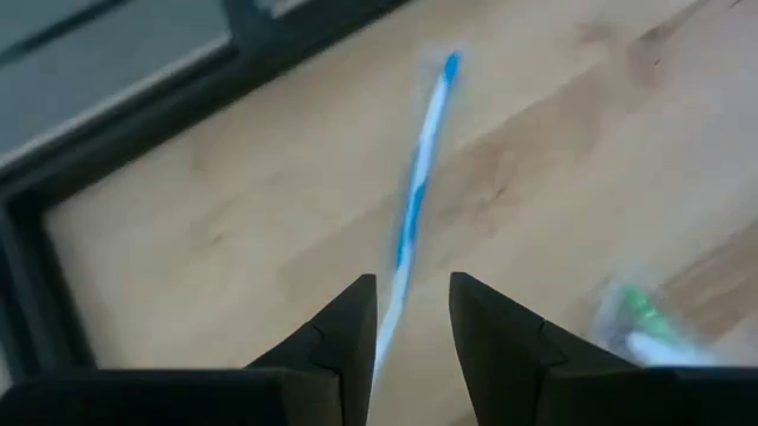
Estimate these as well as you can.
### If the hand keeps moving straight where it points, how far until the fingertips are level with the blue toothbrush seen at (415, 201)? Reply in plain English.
Along the gripper's pointing direction, the blue toothbrush seen at (415, 201) lies ahead of the fingertips by 8.3 cm.

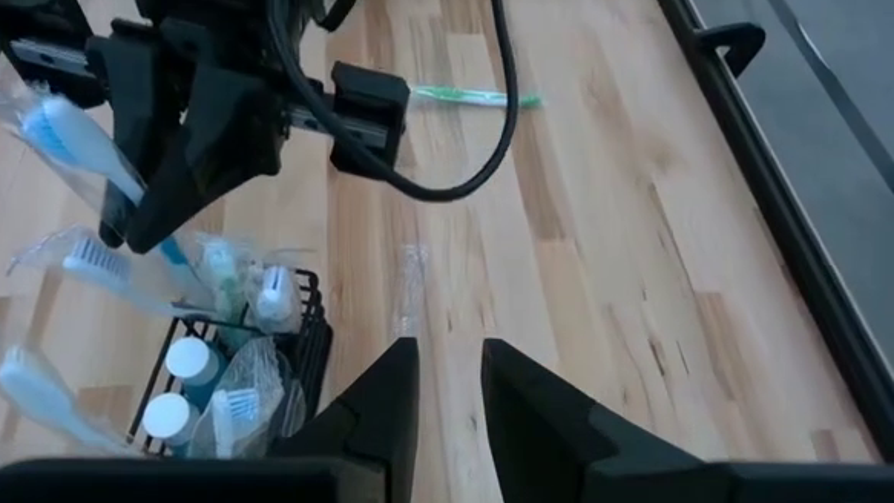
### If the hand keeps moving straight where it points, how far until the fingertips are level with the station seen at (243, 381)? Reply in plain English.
Along the gripper's pointing direction, the station seen at (243, 381) lies ahead of the fingertips by 4.5 cm.

